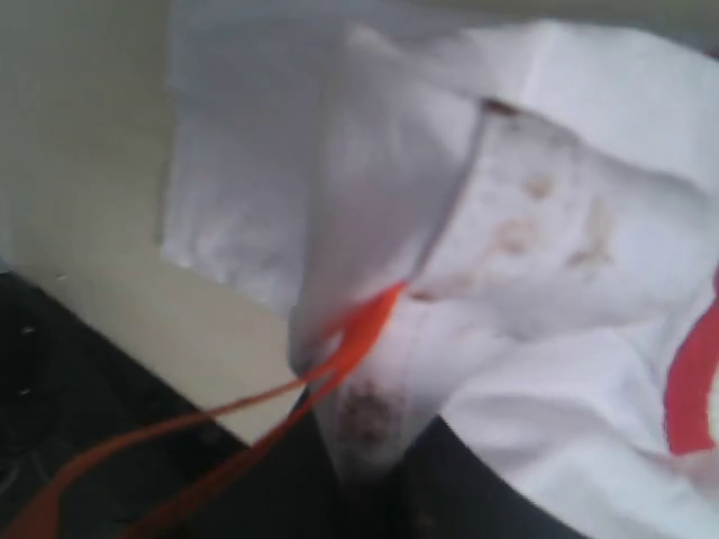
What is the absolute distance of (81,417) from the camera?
49.4cm

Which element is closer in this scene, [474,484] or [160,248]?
[474,484]

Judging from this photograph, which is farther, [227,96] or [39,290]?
[39,290]

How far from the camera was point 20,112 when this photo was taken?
495mm

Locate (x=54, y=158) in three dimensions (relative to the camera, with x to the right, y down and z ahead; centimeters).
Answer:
(-26.0, -7.6, 47.9)

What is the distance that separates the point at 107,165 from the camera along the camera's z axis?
1.453 ft

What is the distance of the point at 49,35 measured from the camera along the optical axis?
45.5 centimetres

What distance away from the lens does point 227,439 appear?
0.411 m

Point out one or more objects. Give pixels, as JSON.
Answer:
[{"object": "red lettering", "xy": [692, 387]}]

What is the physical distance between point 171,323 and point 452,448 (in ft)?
1.248

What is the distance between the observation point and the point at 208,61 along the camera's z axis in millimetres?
362

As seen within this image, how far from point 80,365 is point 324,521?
1.616 feet

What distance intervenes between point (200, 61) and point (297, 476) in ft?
1.125

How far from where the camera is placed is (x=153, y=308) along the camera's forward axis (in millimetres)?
437

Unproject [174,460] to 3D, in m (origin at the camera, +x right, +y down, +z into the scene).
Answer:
(-0.147, 0.172, 0.449)

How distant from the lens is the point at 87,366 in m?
0.485

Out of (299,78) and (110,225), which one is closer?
(299,78)

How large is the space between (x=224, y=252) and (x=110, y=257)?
140 mm
